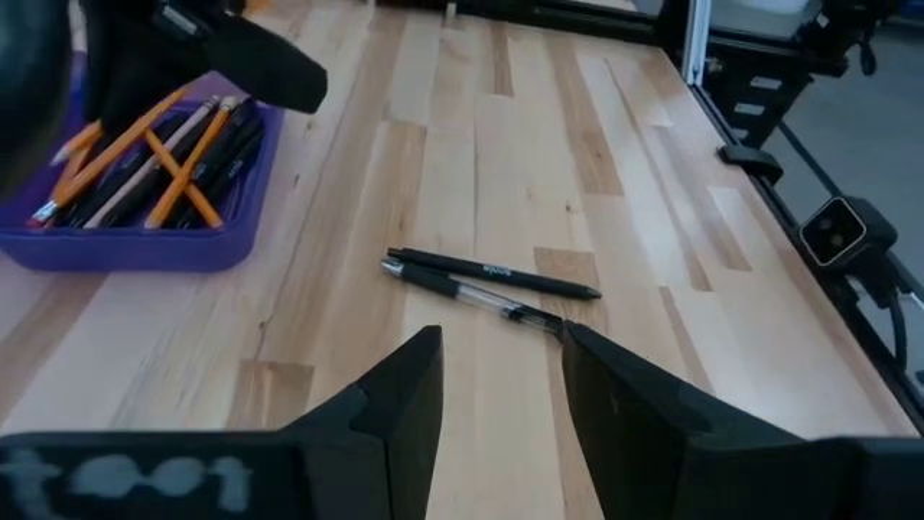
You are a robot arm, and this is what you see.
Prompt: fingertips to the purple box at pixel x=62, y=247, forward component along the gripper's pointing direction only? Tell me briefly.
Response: That'd be 140 mm.

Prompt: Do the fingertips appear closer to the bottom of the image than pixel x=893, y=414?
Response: No.

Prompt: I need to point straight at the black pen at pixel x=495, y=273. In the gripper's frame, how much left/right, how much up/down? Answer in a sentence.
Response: Move the gripper 9 mm to the right and 56 mm down.

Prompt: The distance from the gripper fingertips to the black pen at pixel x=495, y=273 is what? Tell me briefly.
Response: Distance is 202 mm.

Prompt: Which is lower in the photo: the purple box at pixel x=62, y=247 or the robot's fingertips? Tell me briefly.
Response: The robot's fingertips are lower in the photo.

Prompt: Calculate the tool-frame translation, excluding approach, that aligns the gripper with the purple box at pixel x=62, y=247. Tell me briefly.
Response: Go 228 mm to the left and 21 mm down.

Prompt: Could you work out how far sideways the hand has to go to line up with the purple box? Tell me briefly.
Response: Just about 228 mm to the left.

